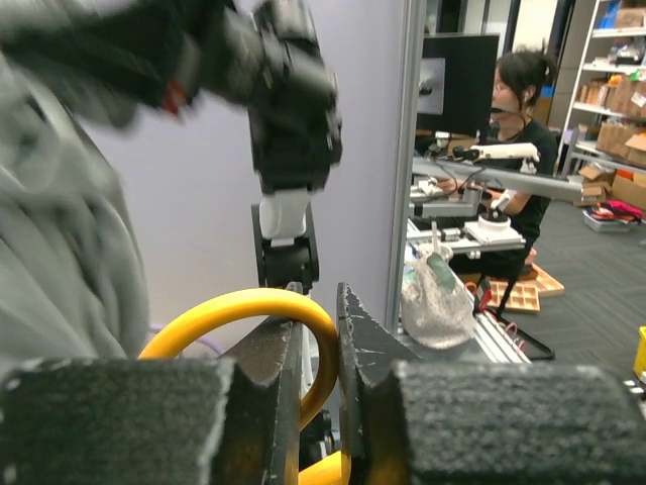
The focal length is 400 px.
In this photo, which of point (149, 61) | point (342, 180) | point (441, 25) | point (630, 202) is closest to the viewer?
point (149, 61)

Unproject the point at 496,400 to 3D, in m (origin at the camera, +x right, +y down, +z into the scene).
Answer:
(0.014, 0.013, 0.032)

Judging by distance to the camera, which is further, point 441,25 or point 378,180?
point 441,25

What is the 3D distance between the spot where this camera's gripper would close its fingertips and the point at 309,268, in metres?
0.449

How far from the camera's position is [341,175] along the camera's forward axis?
2.609 feet

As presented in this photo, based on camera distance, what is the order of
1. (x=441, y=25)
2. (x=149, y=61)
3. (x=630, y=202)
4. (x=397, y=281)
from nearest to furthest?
1. (x=149, y=61)
2. (x=397, y=281)
3. (x=630, y=202)
4. (x=441, y=25)

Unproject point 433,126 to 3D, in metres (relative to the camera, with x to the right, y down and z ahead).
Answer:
(0.245, -0.272, 0.902)

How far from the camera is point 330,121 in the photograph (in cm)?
36.5

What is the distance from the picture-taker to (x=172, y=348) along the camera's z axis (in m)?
0.096

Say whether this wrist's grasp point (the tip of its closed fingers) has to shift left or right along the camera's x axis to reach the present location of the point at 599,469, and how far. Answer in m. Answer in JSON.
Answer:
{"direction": "right", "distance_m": 0.022}

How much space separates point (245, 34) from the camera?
0.931 feet

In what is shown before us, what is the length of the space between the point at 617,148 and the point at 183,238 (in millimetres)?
3995

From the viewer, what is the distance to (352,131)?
29.92 inches

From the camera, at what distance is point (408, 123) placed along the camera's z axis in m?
0.753

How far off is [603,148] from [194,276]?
4.093 metres

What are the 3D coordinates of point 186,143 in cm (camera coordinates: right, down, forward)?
(-25.8, -18.6, 72.2)

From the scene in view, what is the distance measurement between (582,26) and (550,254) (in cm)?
252.7

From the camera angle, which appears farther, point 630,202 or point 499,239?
point 630,202

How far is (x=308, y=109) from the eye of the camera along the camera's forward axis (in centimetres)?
33.9

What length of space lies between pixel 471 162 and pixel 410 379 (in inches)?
39.49

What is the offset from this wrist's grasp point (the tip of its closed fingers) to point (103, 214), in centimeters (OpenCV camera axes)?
(-15.6, -4.0, 12.9)

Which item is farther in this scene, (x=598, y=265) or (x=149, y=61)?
(x=598, y=265)

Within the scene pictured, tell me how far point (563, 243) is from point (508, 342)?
2603 mm

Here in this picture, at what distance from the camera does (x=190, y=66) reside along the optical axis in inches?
10.38

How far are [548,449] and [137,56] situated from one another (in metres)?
0.303

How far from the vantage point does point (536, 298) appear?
7.748 ft

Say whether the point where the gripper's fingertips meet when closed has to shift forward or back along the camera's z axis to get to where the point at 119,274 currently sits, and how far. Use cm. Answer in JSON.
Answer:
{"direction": "forward", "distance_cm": 12.4}
